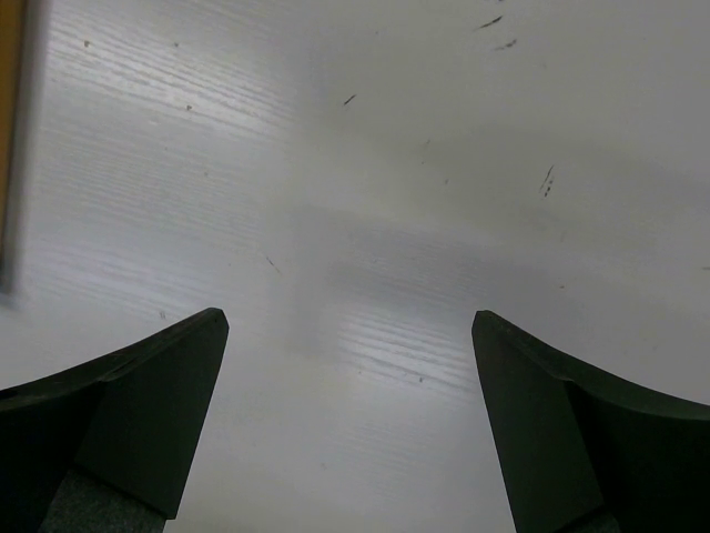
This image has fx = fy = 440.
farther target (point column 368, row 429, point column 499, row 64) ... point column 368, row 429
point column 408, row 147 depth from viewpoint (mm) ... 229
distant one of point column 403, row 285, point column 643, row 458 ... point column 403, row 285
